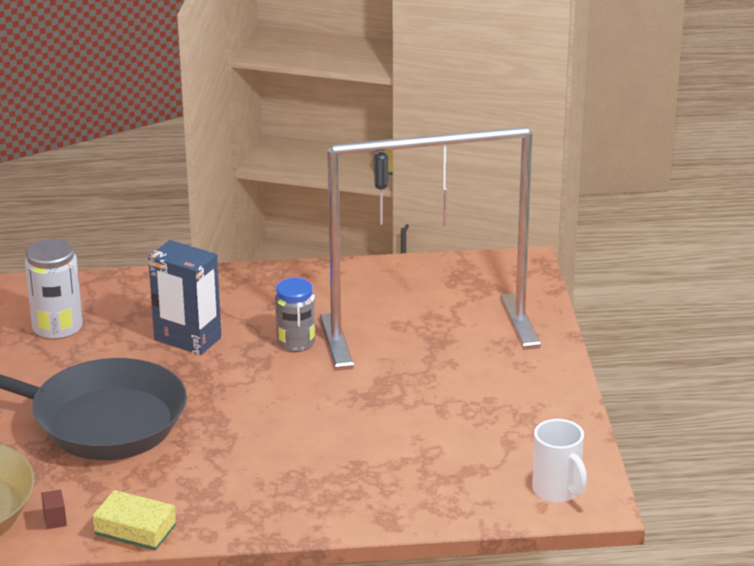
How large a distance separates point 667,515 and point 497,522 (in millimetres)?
1411

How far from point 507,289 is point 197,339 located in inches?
22.04

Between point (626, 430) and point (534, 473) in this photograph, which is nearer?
point (534, 473)

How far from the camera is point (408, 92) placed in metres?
3.827

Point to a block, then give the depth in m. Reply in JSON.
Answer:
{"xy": [53, 509], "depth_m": 2.930}

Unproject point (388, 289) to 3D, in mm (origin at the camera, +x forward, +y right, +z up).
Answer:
(3509, 20, -12)

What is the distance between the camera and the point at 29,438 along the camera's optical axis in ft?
10.301

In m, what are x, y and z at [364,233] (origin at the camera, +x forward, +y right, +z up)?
(4.240, -0.027, 0.103)

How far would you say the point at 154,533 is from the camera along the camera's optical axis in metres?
2.887

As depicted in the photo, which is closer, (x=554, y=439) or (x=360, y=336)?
(x=554, y=439)

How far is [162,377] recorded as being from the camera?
322.2 centimetres

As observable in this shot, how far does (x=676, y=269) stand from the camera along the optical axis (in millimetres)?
5148

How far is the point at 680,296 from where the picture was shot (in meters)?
5.035

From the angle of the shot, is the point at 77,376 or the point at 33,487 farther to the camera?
the point at 77,376

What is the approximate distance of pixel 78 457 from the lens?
10.156ft

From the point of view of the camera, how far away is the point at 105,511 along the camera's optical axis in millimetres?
2922

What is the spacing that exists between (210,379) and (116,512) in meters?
0.410

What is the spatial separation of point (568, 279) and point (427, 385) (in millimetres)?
885
